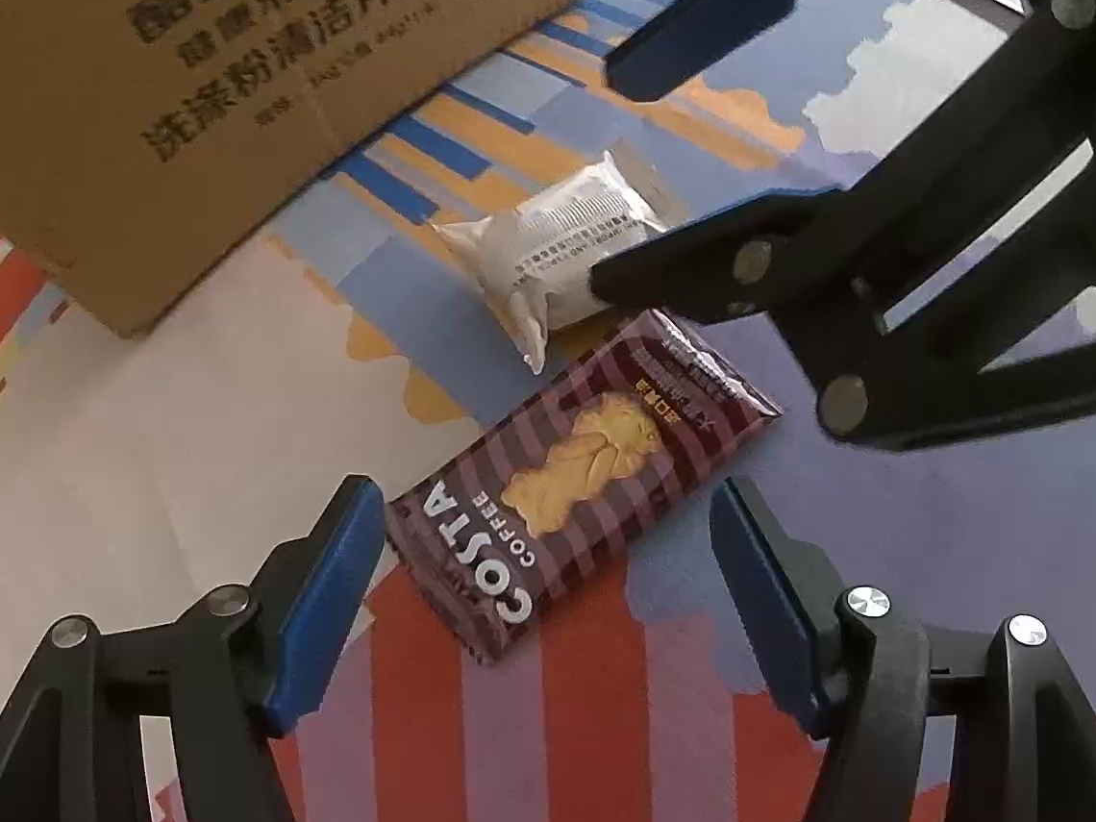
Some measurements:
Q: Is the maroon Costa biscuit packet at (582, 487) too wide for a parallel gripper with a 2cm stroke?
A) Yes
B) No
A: A) Yes
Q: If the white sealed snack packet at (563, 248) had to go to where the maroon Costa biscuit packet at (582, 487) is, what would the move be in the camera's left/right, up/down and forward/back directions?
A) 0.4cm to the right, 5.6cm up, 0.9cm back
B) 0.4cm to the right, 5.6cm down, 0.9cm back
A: B) 0.4cm to the right, 5.6cm down, 0.9cm back
